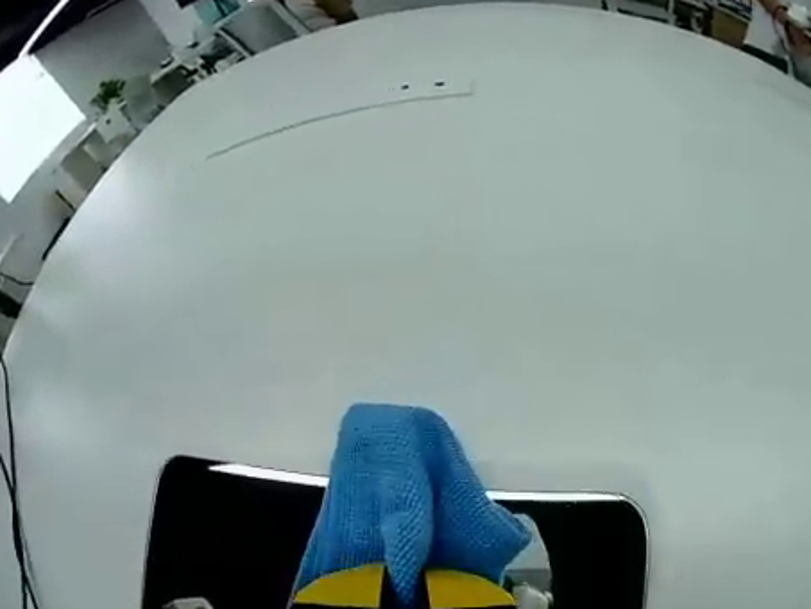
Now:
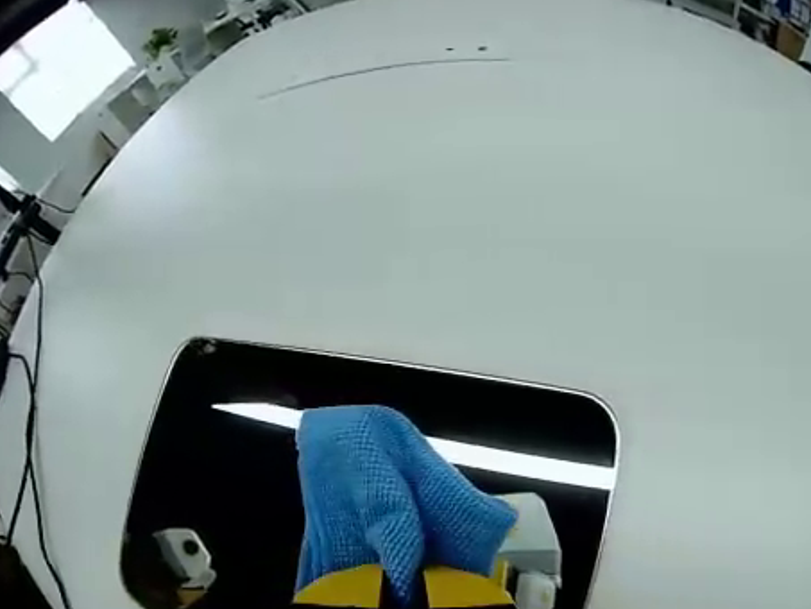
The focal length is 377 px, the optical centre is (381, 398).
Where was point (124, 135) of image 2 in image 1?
[79, 194]
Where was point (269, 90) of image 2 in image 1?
[220, 145]
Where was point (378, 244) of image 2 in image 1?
[362, 327]
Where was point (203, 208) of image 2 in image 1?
[164, 287]
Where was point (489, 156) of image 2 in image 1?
[467, 211]
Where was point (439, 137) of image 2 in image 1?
[410, 191]
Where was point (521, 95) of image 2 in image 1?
[489, 134]
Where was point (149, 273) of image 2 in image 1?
[115, 362]
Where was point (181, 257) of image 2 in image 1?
[147, 344]
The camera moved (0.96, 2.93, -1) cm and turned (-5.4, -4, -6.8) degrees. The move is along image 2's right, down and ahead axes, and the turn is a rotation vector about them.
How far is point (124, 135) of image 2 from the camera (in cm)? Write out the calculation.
Same point in image 1: (79, 194)
Lens distortion: too large to triangulate
Depth ~ 255.2 cm
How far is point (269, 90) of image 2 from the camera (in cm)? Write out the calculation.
Same point in image 1: (220, 145)
Lens distortion: too large to triangulate
Depth ~ 32.8 cm
